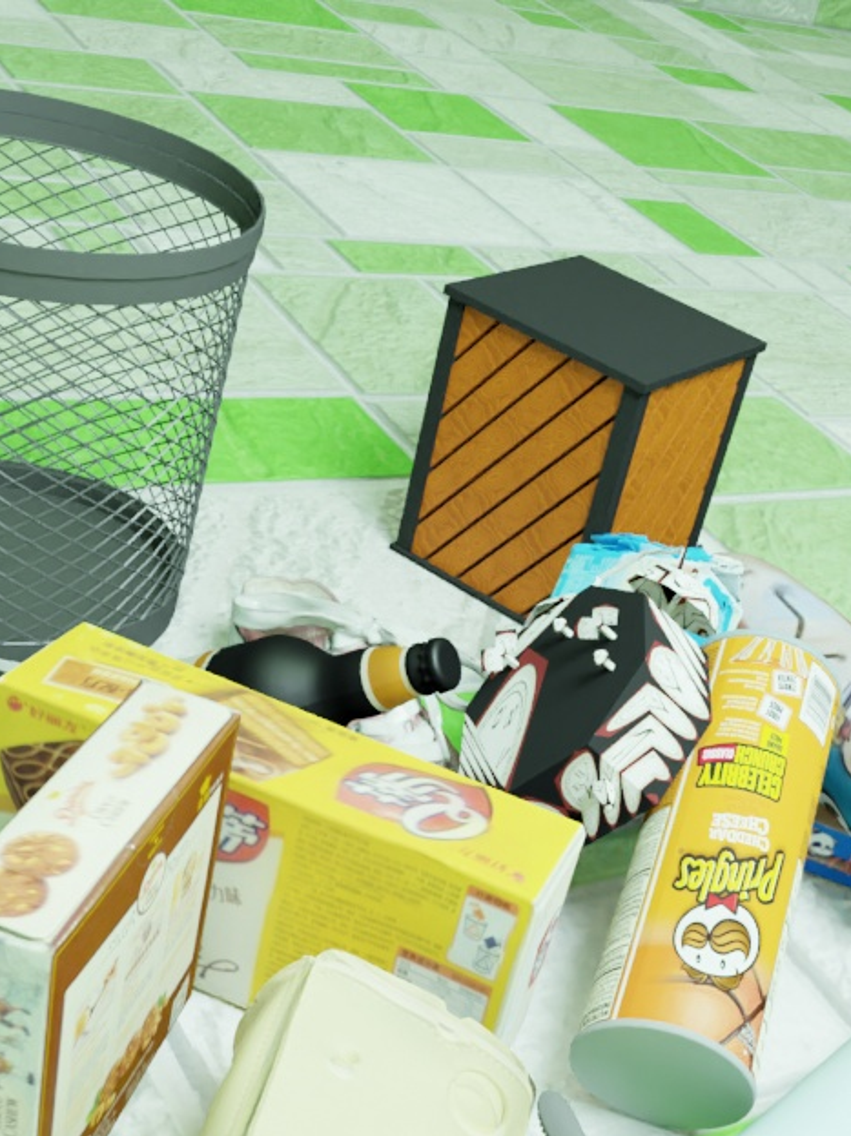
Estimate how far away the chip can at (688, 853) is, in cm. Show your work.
Edges: (760, 636), (650, 1124)
True size across the view ≈ 21.6 cm
Size in the image = √((760 - 650)² + (1124 - 636)²) = 500 px
Focal length ≈ 1670 px
Distance from the camera = focal length · true size / size in the image = 1670 · 21.6 / 500 = 72.1 cm
